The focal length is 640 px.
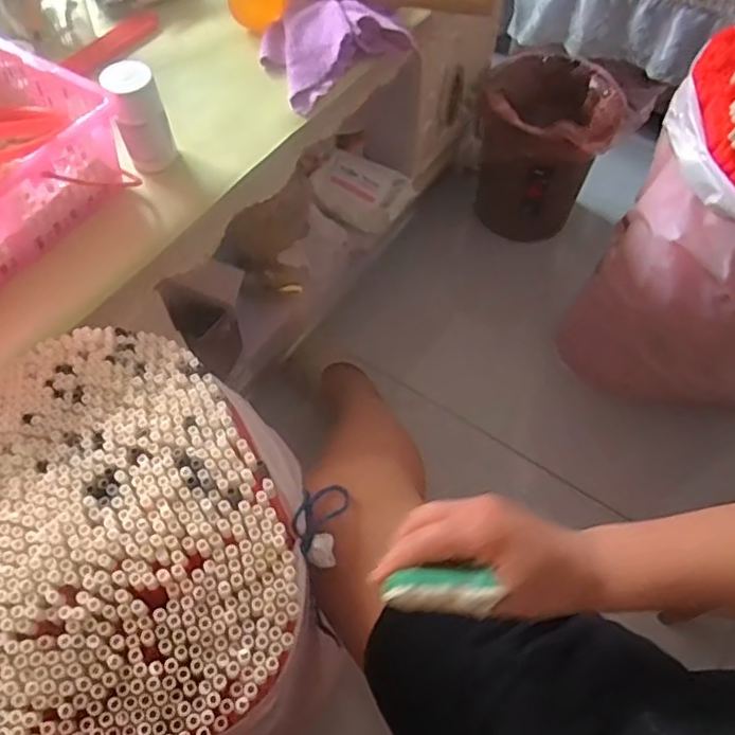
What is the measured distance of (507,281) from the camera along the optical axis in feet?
4.749

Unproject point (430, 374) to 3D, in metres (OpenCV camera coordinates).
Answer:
(0.147, 0.016, 1.503)

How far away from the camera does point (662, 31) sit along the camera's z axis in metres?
1.222

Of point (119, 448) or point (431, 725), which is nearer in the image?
point (119, 448)

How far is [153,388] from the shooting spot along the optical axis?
1.645ft

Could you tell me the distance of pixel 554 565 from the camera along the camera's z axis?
0.386 meters

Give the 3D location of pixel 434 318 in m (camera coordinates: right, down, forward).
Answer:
(0.154, -0.113, 1.478)

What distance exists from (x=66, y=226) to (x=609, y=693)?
23.82 inches

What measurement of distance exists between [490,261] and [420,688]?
105.5 centimetres

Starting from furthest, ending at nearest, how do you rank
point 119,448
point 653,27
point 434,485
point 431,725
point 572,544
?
point 653,27, point 434,485, point 431,725, point 119,448, point 572,544

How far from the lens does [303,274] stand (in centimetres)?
103.2

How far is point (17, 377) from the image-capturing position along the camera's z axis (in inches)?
20.38

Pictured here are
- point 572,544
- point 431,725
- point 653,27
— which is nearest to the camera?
point 572,544

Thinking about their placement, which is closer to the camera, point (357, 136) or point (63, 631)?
point (63, 631)

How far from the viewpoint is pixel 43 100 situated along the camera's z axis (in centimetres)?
62.8

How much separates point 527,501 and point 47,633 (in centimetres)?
81.7

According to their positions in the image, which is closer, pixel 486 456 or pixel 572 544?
pixel 572 544

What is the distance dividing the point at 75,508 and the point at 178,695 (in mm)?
140

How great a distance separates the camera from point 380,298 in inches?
56.48

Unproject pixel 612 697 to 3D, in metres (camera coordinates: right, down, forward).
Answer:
(0.171, 0.231, 0.450)

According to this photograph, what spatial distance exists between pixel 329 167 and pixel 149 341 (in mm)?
639

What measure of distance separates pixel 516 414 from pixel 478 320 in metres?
0.245

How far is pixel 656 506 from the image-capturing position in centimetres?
131.7
